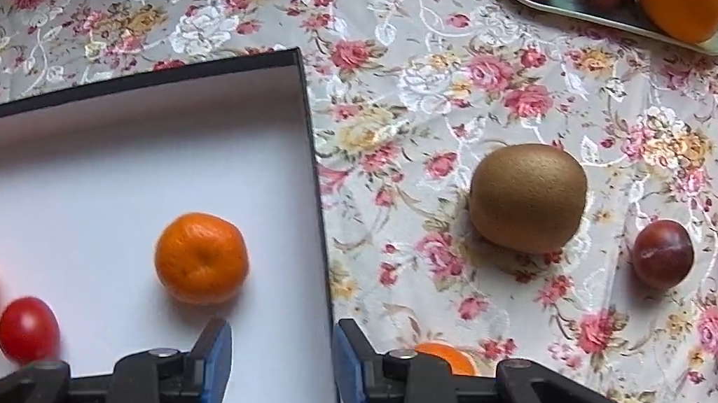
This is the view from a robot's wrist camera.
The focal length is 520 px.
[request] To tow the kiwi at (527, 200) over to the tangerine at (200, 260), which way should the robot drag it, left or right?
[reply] left
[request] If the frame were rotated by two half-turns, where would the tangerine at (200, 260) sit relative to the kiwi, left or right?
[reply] left
